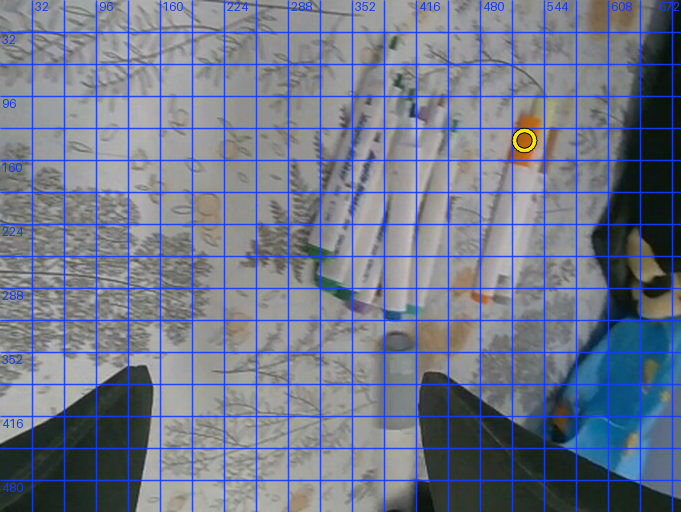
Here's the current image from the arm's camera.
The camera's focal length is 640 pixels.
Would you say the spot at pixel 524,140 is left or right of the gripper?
right
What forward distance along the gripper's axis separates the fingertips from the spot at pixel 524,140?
10.0 inches
